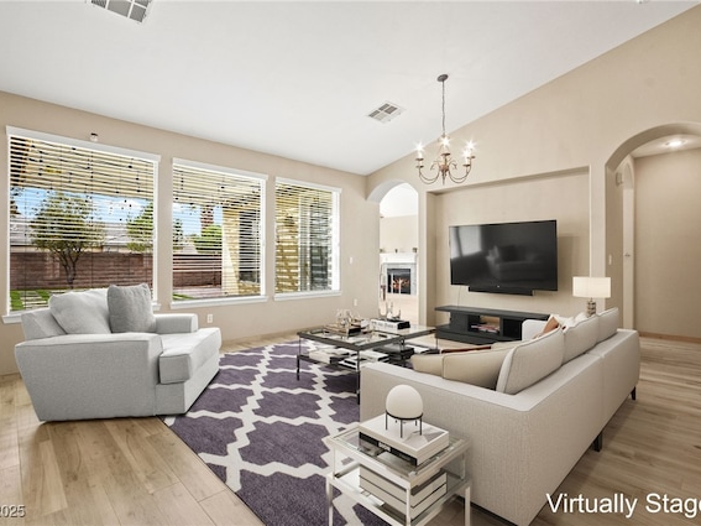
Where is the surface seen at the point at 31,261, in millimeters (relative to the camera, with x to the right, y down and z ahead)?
(-3131, -12, 3682)

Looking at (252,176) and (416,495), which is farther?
(252,176)

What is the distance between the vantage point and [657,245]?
18.2ft

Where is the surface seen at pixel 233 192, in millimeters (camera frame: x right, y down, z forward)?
(-1611, -967, 5144)

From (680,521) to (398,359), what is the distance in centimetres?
206

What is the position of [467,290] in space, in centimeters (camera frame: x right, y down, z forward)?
(177, 41, 563)

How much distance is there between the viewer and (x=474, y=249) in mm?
5286

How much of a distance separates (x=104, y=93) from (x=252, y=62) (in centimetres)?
151

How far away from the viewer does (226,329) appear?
496 cm

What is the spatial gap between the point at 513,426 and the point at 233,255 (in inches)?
174

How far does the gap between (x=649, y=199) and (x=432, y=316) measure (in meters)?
3.69

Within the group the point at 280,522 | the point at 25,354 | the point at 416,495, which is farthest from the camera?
the point at 25,354

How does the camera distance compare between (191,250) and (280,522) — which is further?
(191,250)

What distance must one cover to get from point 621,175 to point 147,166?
5899 millimetres

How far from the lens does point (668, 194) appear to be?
547 centimetres

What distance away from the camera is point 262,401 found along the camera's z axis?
294cm

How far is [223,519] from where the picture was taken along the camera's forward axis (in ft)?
5.28

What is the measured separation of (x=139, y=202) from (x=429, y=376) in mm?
3977

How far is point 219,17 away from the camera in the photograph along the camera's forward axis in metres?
2.92

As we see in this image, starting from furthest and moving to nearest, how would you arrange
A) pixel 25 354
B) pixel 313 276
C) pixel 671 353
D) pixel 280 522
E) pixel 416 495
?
pixel 313 276 → pixel 671 353 → pixel 25 354 → pixel 280 522 → pixel 416 495

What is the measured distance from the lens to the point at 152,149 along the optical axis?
14.4ft

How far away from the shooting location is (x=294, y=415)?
2.70 m

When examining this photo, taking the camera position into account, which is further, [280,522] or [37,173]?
[37,173]
